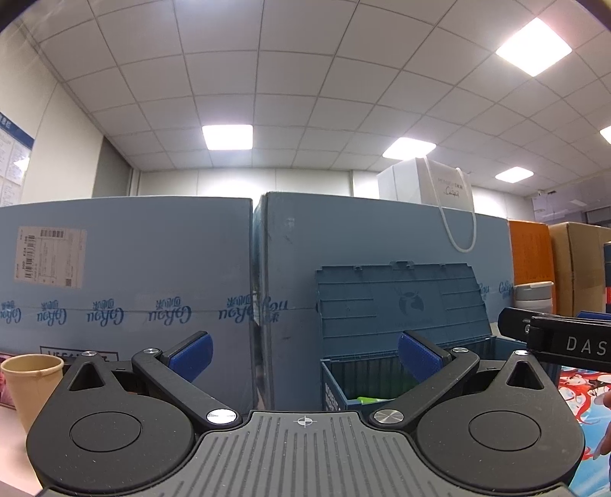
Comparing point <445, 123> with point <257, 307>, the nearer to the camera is point <257, 307>.
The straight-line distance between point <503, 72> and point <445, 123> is 1.09 m.
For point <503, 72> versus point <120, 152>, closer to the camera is point <503, 72>.
